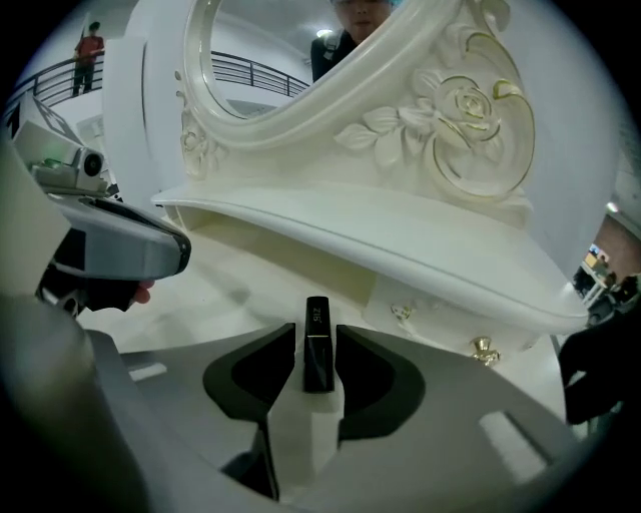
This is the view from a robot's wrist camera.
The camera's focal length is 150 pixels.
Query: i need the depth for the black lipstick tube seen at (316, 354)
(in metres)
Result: 0.096 m.
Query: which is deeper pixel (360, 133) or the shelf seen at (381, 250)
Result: Pixel (360, 133).
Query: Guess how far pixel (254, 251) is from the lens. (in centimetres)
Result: 21.7 cm.
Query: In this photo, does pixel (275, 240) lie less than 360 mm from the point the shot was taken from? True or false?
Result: True.
